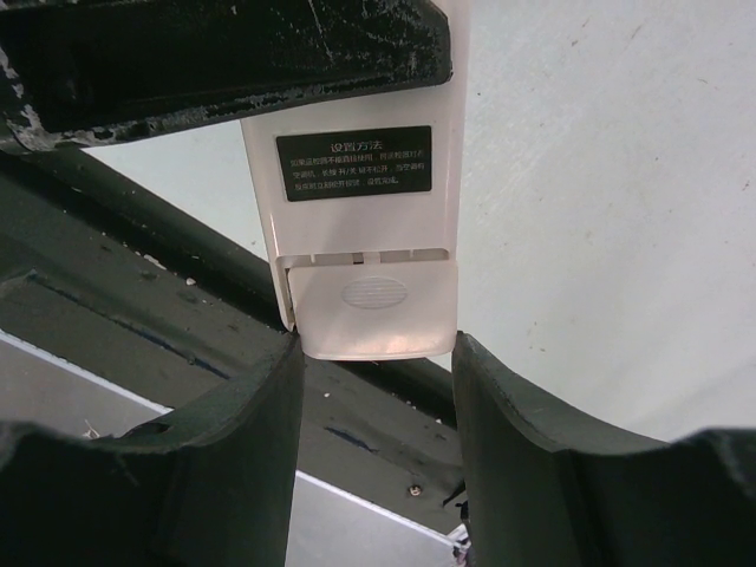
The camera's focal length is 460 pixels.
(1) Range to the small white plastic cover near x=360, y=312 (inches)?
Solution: Approximately 5.3 in
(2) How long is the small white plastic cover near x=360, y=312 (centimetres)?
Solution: Approximately 4.7 cm
